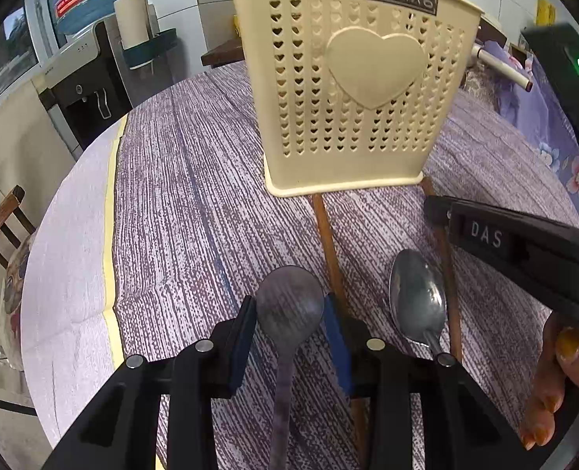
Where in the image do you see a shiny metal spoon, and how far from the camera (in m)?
(418, 296), 0.111 m

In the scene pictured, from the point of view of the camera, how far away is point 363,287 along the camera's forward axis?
135 mm

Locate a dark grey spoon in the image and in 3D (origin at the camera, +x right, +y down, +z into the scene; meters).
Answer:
(290, 300), at (0.000, 0.032, 0.115)

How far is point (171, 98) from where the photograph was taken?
0.323m

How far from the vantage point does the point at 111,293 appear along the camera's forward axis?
0.138 m

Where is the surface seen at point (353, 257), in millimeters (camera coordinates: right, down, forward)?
(40, 14, 147)

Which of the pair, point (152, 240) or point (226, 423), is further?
point (152, 240)

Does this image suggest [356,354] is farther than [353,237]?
No

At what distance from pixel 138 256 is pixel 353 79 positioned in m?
0.184

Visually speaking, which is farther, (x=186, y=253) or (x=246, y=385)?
(x=186, y=253)

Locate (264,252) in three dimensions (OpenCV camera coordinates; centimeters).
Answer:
(-1.6, 1.1, 15.3)

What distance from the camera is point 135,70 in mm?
447

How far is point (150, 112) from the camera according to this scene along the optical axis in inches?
12.03

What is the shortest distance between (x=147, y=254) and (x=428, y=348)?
0.198 metres

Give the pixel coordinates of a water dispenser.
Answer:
[81,90]

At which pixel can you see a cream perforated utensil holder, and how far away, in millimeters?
[351,93], 111 millimeters

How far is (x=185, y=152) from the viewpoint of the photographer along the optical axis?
0.725 ft

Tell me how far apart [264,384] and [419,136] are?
0.605 feet

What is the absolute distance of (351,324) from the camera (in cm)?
9.0

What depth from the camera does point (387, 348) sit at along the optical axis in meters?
0.072

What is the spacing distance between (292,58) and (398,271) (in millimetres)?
125
